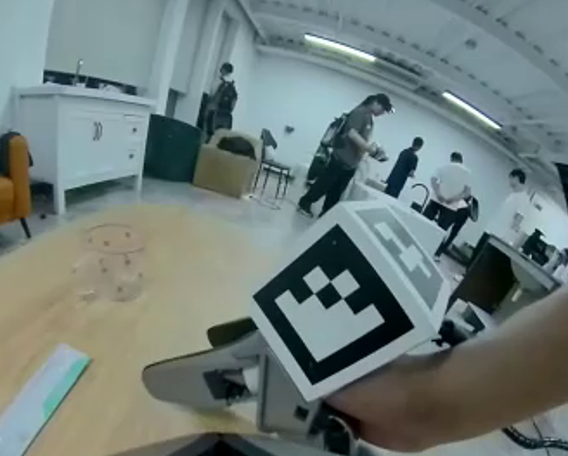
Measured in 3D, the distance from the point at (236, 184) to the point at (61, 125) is 188 cm.
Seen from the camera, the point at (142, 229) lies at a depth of 53 cm.
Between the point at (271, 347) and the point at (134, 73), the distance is 334 cm.
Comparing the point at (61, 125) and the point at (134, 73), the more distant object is the point at (134, 73).
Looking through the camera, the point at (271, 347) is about 12 cm away.
